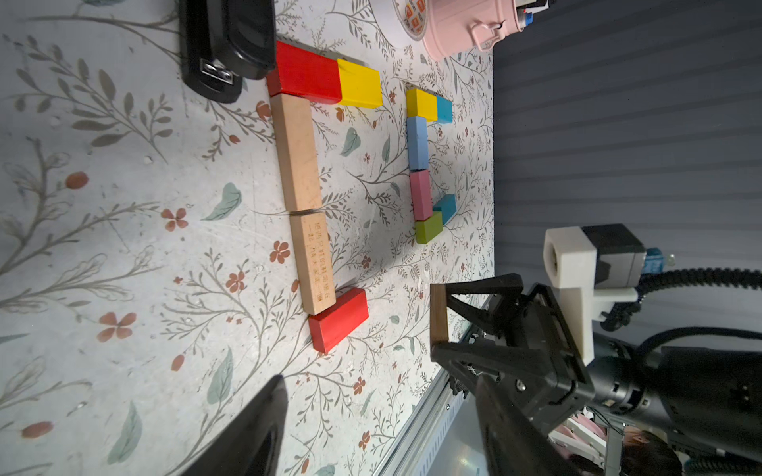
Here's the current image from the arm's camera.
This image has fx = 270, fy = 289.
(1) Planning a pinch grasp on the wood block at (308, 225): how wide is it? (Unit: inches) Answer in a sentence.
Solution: The wood block at (308, 225) is approximately 1.1 inches in width.
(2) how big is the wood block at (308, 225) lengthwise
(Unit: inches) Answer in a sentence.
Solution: From one end to the other, the wood block at (308, 225) is roughly 2.9 inches.
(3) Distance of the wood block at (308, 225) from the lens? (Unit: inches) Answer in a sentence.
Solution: The estimated depth of the wood block at (308, 225) from the camera is 7.9 inches.
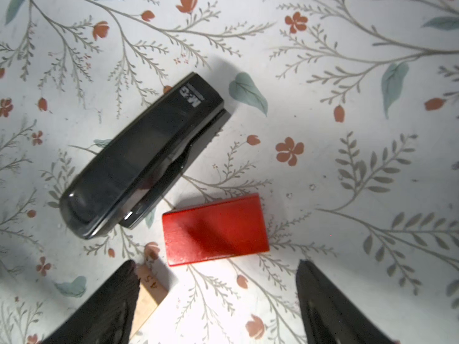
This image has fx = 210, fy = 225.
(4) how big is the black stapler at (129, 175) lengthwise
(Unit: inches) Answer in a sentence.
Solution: From one end to the other, the black stapler at (129, 175) is roughly 3.8 inches.
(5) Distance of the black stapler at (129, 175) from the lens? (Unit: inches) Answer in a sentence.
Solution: The estimated depth of the black stapler at (129, 175) from the camera is 4.1 inches.
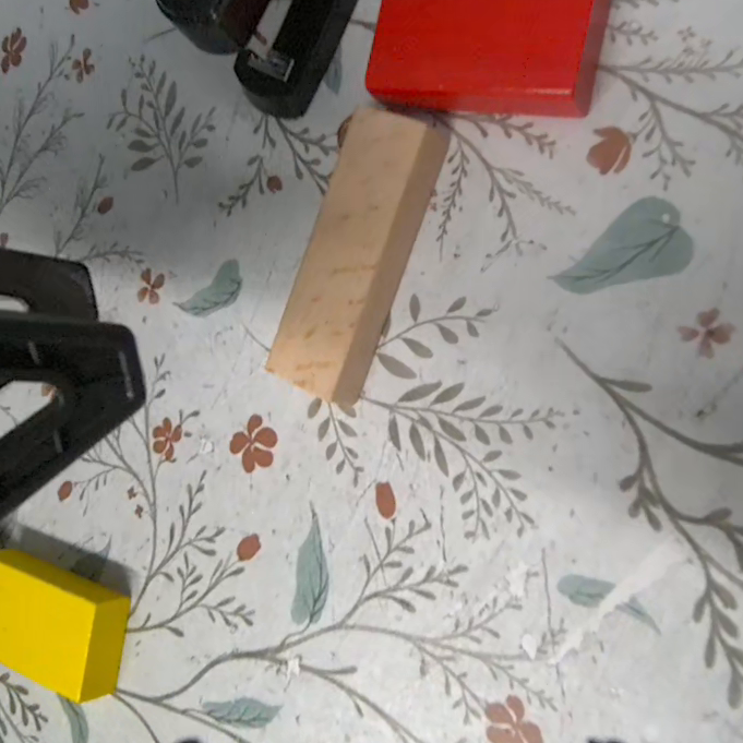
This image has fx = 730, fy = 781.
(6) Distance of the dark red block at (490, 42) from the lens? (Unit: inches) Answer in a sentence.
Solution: The estimated depth of the dark red block at (490, 42) from the camera is 7.4 inches.
